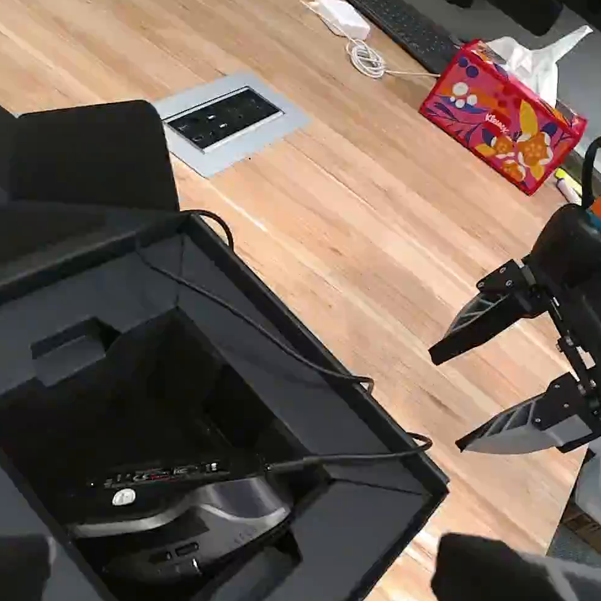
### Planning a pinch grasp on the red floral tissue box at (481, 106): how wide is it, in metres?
0.122 m

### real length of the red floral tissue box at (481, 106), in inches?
8.8 in

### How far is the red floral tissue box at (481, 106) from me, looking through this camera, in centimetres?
88.0 cm

